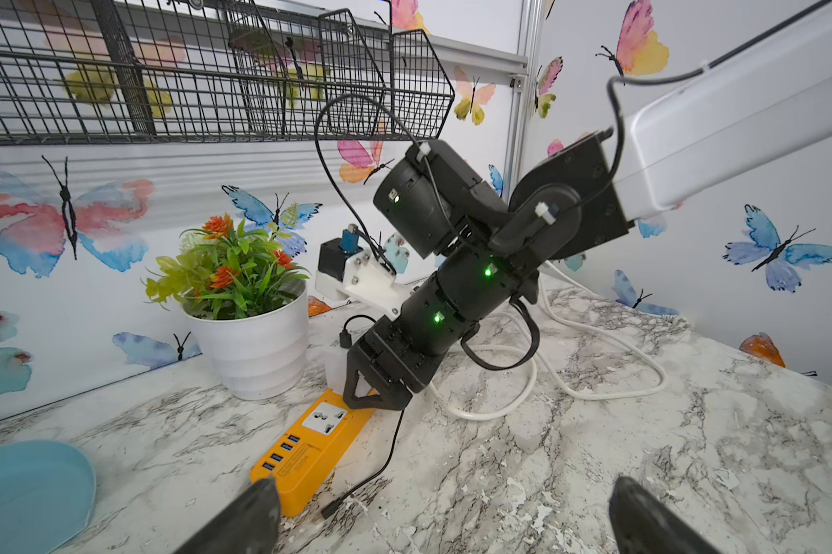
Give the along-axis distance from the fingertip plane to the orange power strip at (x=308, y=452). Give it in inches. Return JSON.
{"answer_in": 6.0}

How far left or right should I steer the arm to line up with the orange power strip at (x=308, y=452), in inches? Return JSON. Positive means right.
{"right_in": -4.7}

